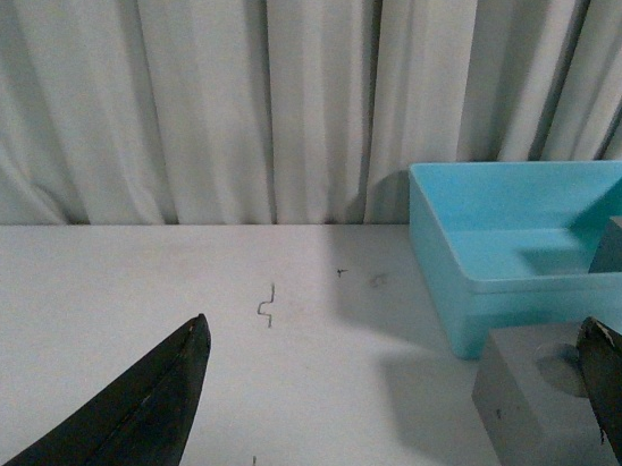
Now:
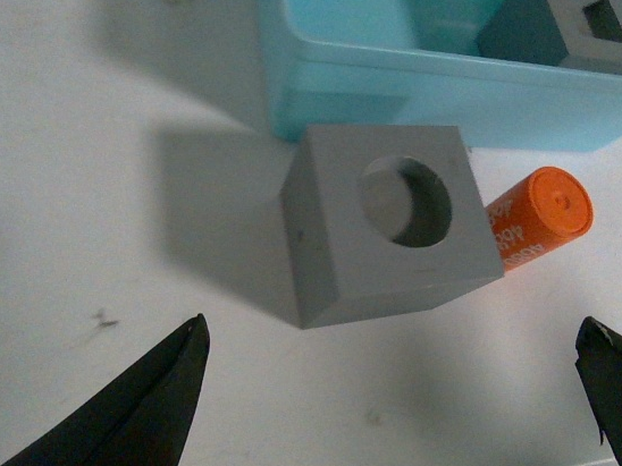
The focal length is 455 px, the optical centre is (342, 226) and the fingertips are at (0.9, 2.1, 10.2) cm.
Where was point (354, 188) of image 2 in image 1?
[532, 366]
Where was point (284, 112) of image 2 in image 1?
[464, 334]
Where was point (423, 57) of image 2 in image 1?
[558, 279]
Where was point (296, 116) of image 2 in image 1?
[474, 334]
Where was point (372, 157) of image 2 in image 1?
[539, 343]
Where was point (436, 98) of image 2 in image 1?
[571, 308]
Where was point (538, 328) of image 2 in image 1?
out of view
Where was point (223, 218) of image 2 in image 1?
[435, 416]
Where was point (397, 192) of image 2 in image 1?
[564, 370]
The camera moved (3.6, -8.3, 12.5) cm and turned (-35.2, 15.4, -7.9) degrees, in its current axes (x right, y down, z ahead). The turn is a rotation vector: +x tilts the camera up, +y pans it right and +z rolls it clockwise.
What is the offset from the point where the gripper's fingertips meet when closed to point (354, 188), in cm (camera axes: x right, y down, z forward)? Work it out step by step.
In image 1: (532, 366)
Lens distortion: small
Without the rotation = (532, 366) rotated by (35.2, -15.4, 7.9) degrees = (396, 92)
Shift in y = 92 - 188 = -96 px
Pixels from centre = 92 - 226 = -134 px
Depth = (focal length · move down - pixels from centre · move ahead) / shift = (455 · (-8.3) - (-134) · 12.5) / (-96) = (-3776.5 - (-1675)) / (-96) = -2101.5 / (-96) = 21.9 cm
Right of the camera = (x - centre x) · depth / focal length = (354 - 342) · 21.9 / 455 = 0.6 cm
Down from the camera = (y - centre y) · depth / focal length = (188 - 226) · 21.9 / 455 = -1.8 cm
Offset = (right, down, depth) - fingertips = (0.6, -1.8, 21.9) - (0.9, 2.1, 10.2) = (-0.3, -3.9, 11.7) cm
Would closing now pinch that exact spot? no
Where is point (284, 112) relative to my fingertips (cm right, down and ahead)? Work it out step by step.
In image 1: (464, 334)
Lens distortion: small
Without the rotation = (464, 334) rotated by (35.2, -15.4, 7.9) degrees = (342, 52)
Shift in y = 52 - 112 = -60 px
Pixels from centre = 52 - 226 = -174 px
Depth = (focal length · move down - pixels from centre · move ahead) / shift = (455 · (-8.3) - (-174) · 12.5) / (-60) = (-3776.5 - (-2175)) / (-60) = -1601.5 / (-60) = 26.7 cm
Right of the camera = (x - centre x) · depth / focal length = (284 - 342) · 26.7 / 455 = -3.4 cm
Down from the camera = (y - centre y) · depth / focal length = (112 - 226) · 26.7 / 455 = -6.7 cm
Offset = (right, down, depth) - fingertips = (-3.4, -6.7, 26.7) - (0.9, 2.1, 10.2) = (-4.3, -8.8, 16.5) cm
Would closing now pinch that exact spot? no
